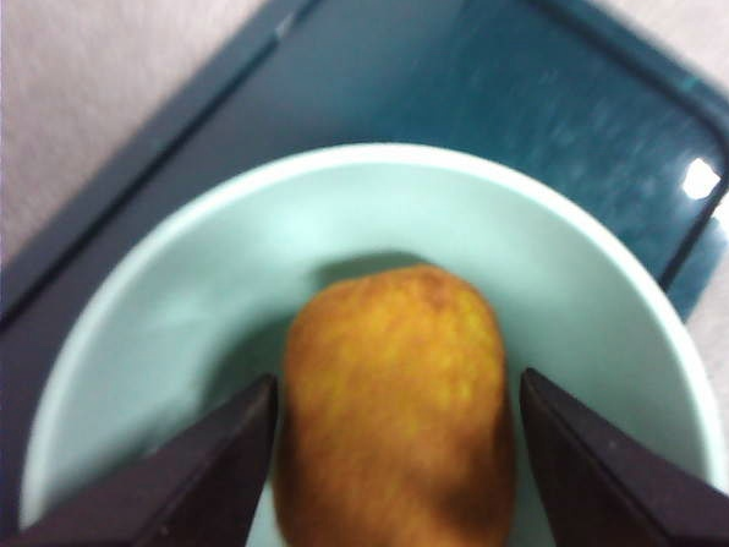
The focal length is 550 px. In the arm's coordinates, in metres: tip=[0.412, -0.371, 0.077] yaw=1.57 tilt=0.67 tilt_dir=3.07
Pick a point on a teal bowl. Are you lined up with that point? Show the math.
Teal bowl: at (191, 315)
Going straight down, the gripper lands at: (405, 387)
Offset right in the picture ≈ -0.048 m
Offset up in the picture ≈ 0.016 m
Picture right, in the arm's axes = (cos(yaw), sin(yaw)) = (cos(1.57), sin(1.57)) = (0.001, 1.000)
Picture up, in the arm's axes = (-sin(yaw), cos(yaw)) = (-1.000, 0.001)
Move = offset right * picture right + offset up * picture up = -0.048 * (0.001, 1.000) + 0.016 * (-1.000, 0.001) = (-0.016, -0.048) m
Target = tip + move = (0.412, -0.371) + (-0.016, -0.048) = (0.396, -0.419) m
Distance to move = sqrt((-0.016)^2 + (-0.048)^2) = 0.051 m
Lined up (within 0.02 m)? 0.051 >= 0.02, so no
